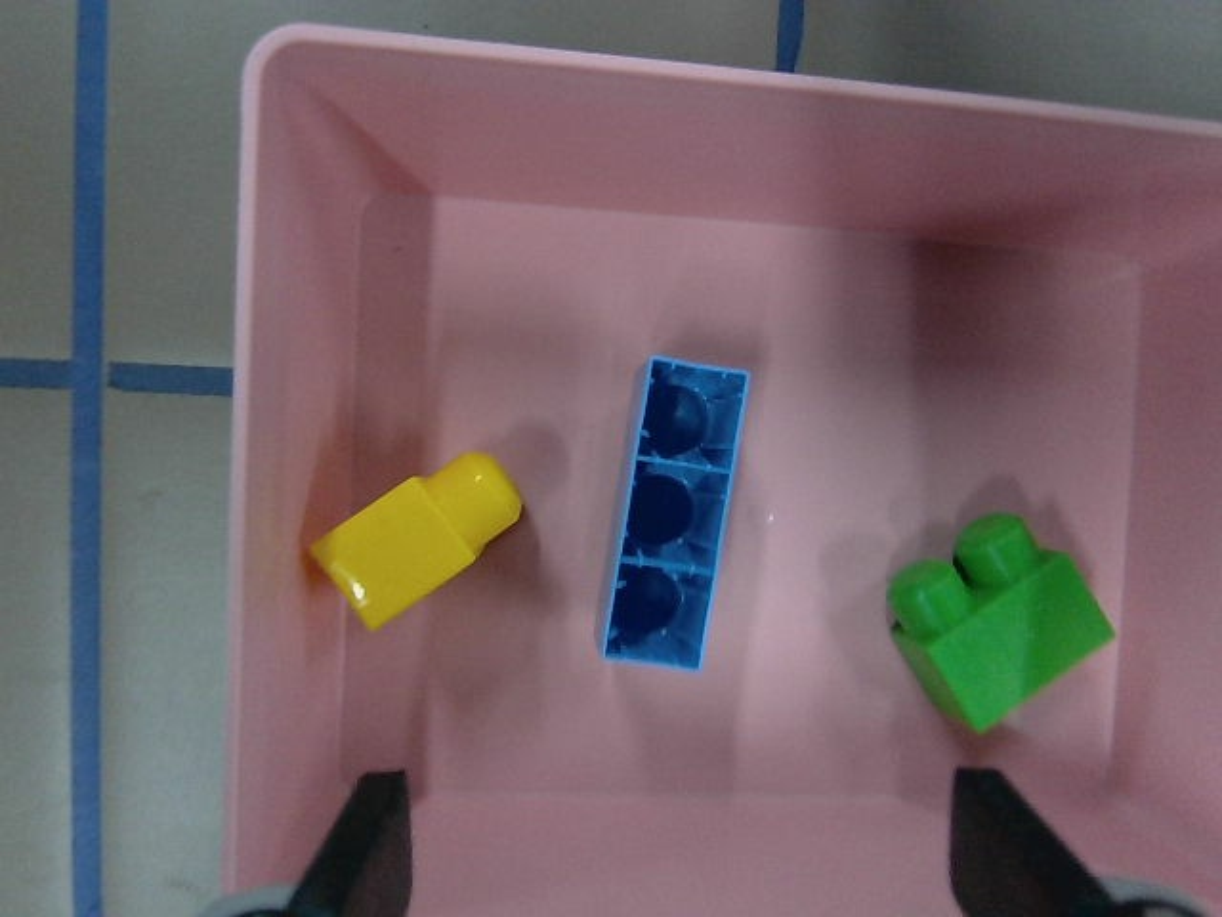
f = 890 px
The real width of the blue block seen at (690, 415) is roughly 3 cm.
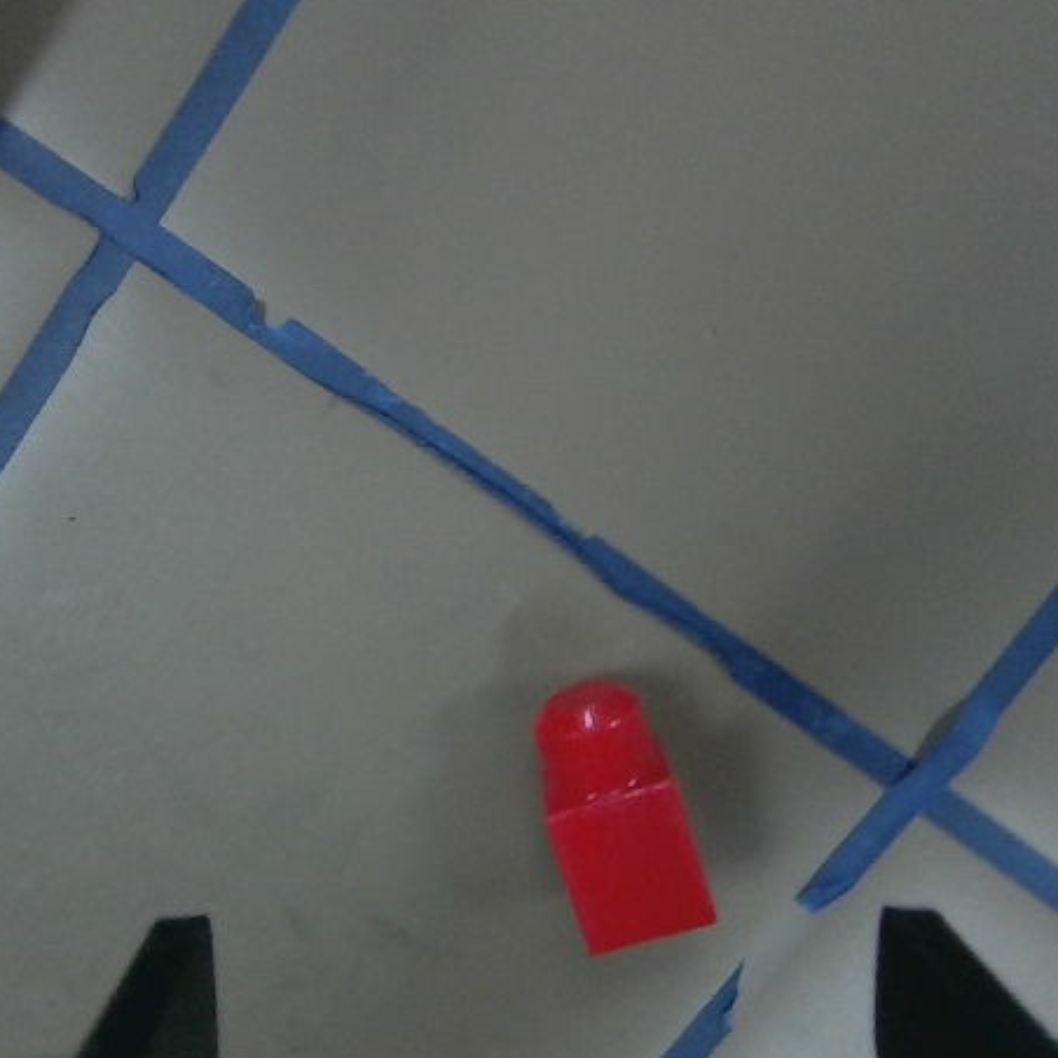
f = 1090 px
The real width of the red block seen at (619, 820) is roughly 3 cm.
